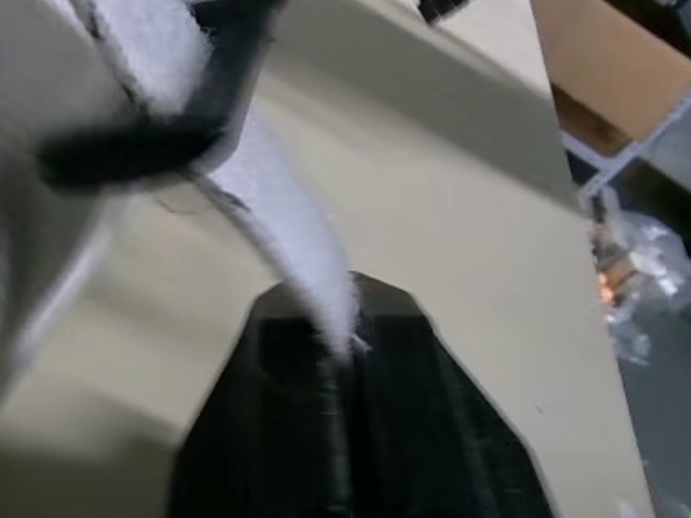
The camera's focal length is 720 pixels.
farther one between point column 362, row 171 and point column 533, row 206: point column 533, row 206
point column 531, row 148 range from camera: 26 centimetres
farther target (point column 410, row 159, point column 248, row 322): point column 410, row 159
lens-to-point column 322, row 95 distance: 21 centimetres
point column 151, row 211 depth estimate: 14 centimetres
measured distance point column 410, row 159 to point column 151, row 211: 9 centimetres
